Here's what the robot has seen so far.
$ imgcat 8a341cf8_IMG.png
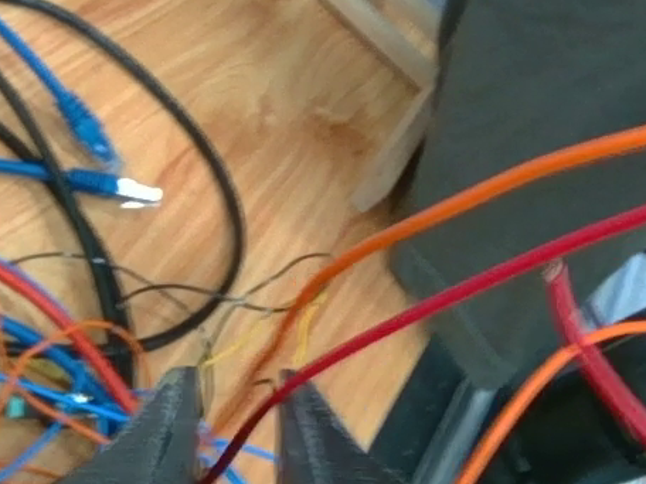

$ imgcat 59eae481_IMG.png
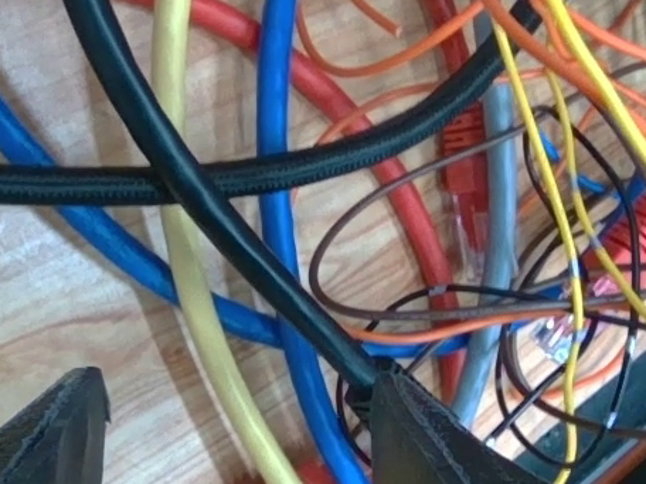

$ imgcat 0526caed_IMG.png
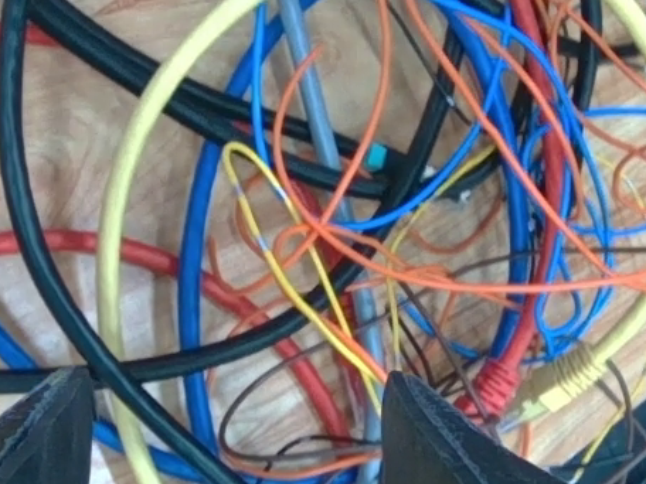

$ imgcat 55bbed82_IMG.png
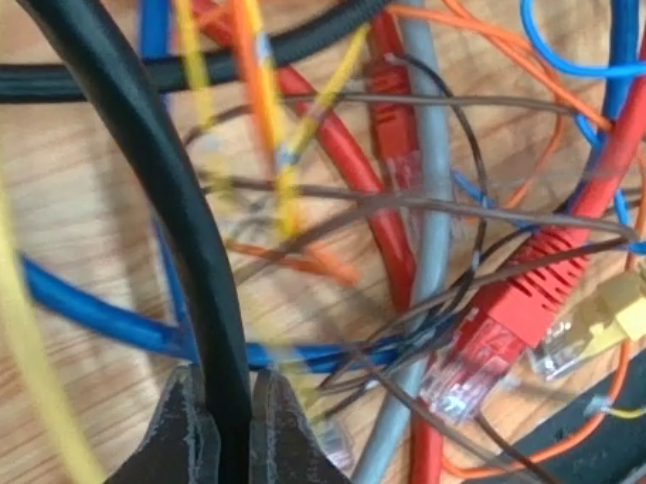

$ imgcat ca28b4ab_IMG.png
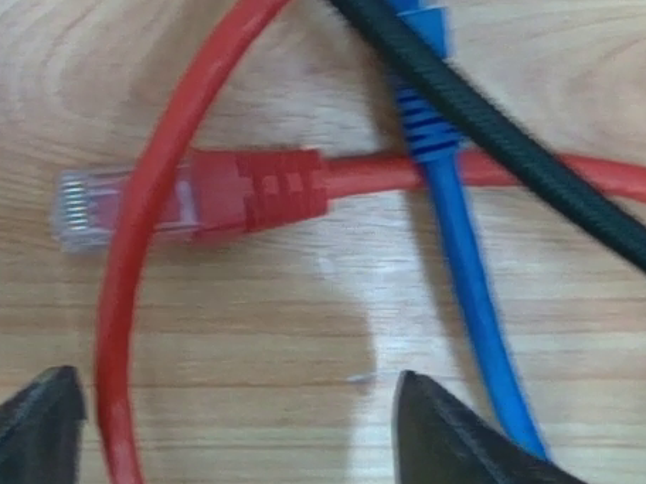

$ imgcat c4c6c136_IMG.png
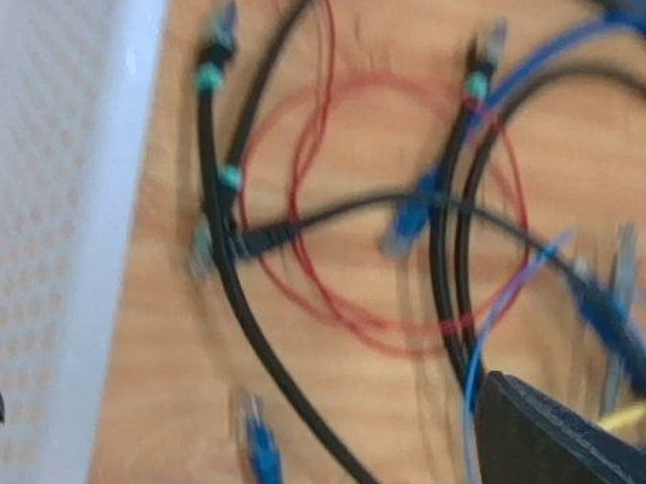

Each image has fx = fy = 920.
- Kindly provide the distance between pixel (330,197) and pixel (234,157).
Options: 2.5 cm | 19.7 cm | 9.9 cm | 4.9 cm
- 4.9 cm
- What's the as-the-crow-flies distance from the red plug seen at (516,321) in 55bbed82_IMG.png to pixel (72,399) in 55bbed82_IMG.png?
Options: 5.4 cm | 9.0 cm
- 9.0 cm
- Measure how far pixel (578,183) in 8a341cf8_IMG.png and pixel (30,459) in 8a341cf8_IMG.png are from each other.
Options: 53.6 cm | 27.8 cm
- 27.8 cm
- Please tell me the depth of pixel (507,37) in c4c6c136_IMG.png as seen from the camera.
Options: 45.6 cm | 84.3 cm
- 45.6 cm
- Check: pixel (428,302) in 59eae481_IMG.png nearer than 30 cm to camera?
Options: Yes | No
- Yes
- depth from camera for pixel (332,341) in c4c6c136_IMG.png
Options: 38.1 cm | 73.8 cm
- 38.1 cm
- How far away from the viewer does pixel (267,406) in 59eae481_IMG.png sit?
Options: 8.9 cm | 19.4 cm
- 19.4 cm
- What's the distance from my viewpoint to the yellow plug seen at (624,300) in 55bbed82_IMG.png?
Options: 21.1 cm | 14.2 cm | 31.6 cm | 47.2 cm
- 21.1 cm
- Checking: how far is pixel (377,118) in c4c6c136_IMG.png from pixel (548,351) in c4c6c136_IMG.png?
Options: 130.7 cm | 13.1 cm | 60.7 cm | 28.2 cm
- 13.1 cm
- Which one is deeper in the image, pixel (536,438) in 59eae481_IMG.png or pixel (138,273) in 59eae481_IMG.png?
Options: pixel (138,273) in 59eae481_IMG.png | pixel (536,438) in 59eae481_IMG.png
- pixel (536,438) in 59eae481_IMG.png
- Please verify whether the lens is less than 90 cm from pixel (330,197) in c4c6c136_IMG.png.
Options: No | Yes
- Yes
